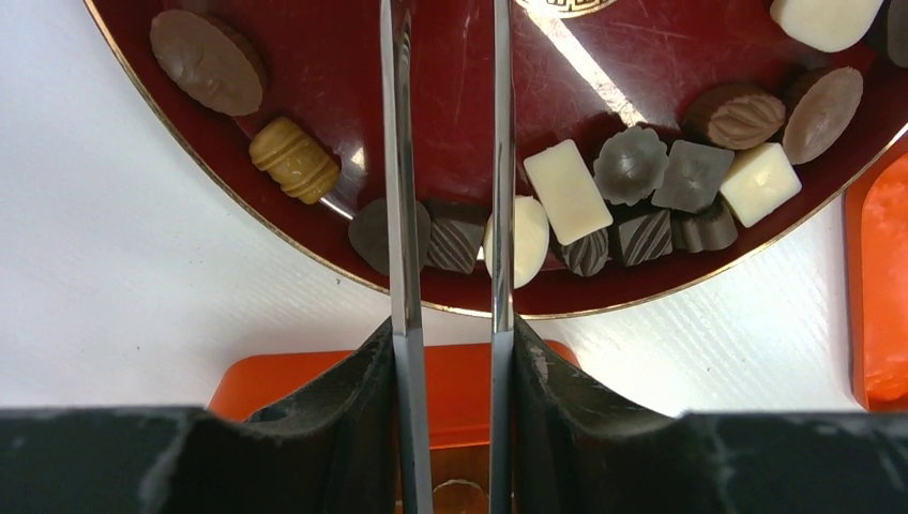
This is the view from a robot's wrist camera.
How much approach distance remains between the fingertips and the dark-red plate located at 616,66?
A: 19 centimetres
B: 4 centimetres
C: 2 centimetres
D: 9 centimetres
D: 9 centimetres
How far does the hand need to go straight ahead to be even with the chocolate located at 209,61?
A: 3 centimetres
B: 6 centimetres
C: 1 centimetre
B: 6 centimetres
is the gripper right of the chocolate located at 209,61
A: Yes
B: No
A: Yes
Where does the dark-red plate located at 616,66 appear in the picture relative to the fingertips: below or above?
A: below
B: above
B: above
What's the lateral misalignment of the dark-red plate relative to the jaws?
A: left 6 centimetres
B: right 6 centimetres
B: right 6 centimetres
